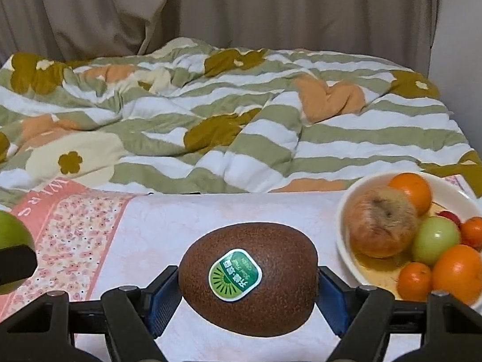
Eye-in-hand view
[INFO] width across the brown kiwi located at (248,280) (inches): 2
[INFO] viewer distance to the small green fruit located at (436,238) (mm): 283
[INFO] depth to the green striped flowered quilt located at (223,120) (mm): 827
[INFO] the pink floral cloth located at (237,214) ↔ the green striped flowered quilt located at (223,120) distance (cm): 49
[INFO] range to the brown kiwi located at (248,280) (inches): 4
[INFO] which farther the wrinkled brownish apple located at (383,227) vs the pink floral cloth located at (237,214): pink floral cloth
